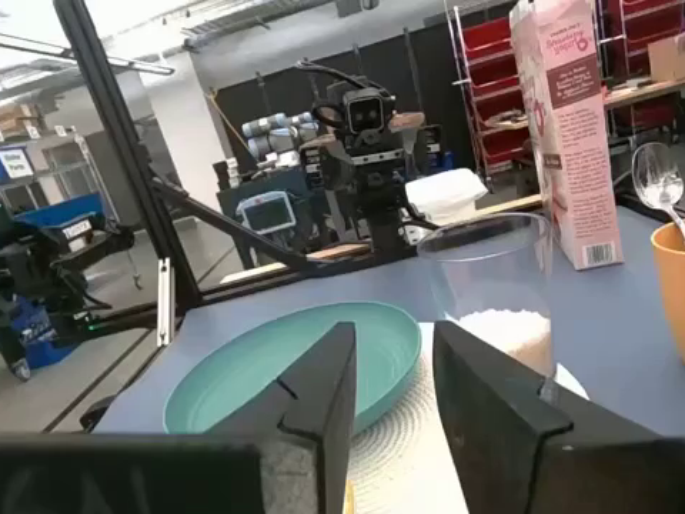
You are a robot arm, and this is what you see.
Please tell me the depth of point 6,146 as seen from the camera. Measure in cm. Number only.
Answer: 357.5
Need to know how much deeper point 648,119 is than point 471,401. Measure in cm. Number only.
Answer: 439.2
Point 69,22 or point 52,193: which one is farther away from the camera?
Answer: point 52,193
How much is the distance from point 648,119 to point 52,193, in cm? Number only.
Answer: 591.6
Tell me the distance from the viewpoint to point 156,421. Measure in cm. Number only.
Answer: 48.3
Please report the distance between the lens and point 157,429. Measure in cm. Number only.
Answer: 46.6
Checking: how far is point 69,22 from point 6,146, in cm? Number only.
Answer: 371.6
